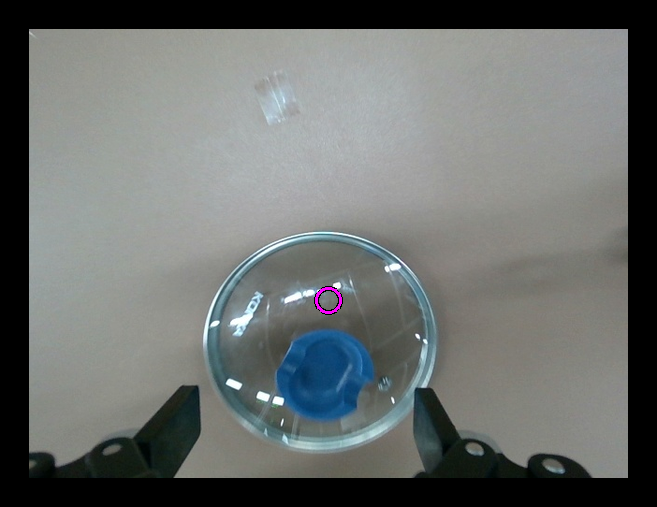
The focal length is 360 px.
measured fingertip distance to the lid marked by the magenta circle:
4.2 in
